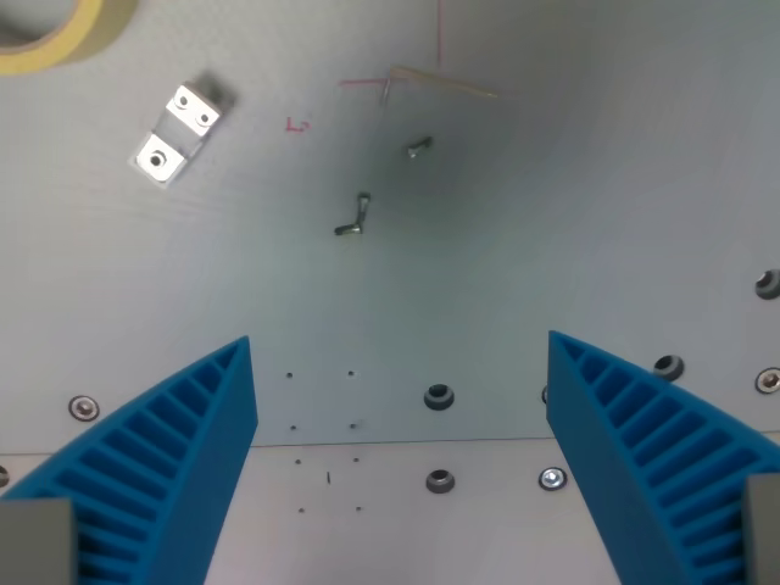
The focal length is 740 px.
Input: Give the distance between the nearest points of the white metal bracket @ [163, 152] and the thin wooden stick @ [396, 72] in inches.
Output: 3.3 inches
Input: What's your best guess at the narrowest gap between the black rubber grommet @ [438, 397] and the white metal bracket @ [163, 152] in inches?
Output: 7.4 inches
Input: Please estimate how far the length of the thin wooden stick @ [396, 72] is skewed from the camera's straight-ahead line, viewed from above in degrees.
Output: 75 degrees
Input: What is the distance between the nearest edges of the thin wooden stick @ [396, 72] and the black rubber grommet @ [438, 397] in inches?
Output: 6.6 inches
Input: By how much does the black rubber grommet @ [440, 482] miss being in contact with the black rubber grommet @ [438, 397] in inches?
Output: 1.7 inches
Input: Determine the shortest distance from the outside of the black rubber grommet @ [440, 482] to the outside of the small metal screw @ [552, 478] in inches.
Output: 2.1 inches
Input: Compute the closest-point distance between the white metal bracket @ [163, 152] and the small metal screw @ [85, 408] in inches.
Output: 5.8 inches
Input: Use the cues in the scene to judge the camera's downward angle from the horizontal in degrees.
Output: 68 degrees
